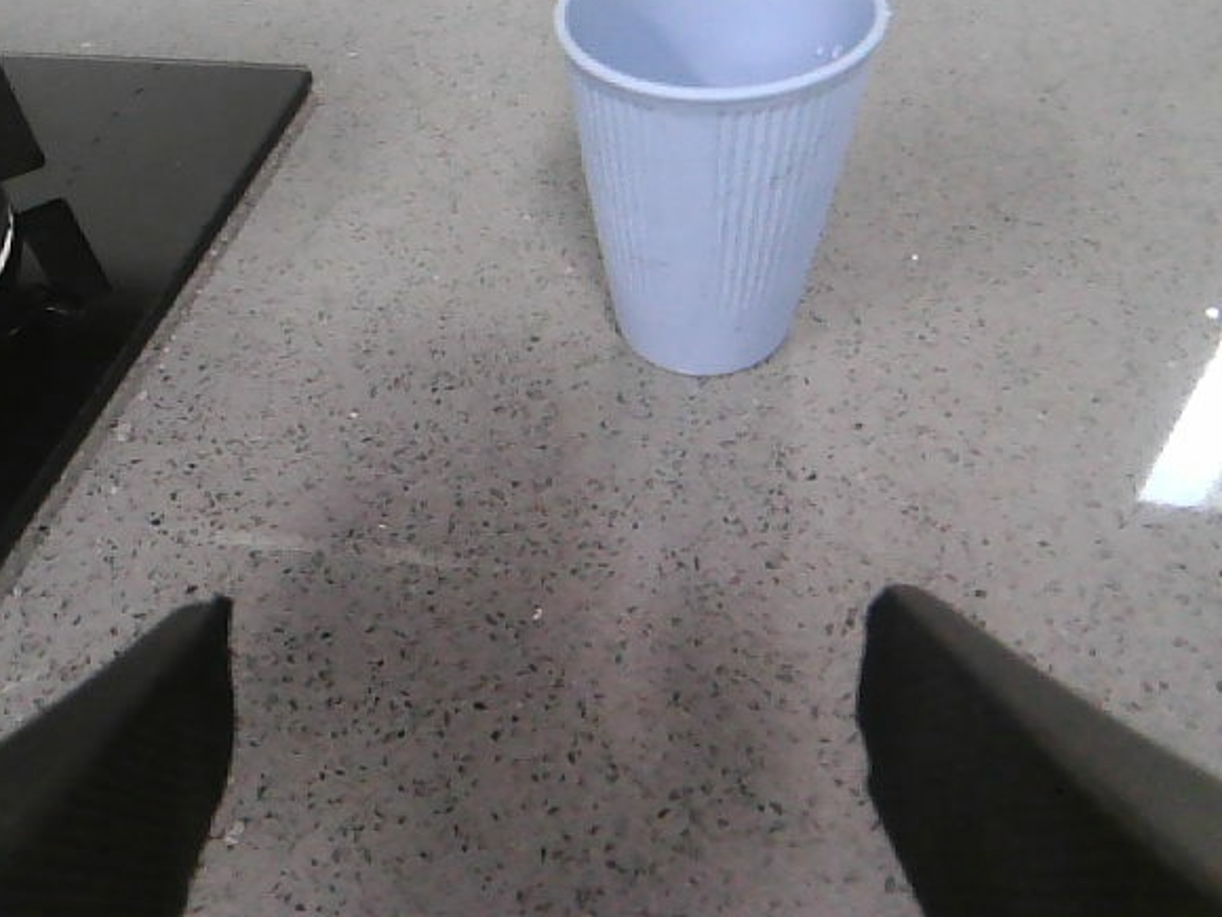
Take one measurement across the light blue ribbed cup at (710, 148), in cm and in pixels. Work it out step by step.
Physical span ≈ 7.1 cm
Endpoints: (576, 107), (832, 186)
Span in pixels = √((832 - 576)² + (186 - 107)²) = 268 px
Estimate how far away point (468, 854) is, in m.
0.233
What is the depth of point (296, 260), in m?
0.387
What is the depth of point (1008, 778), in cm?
8.2
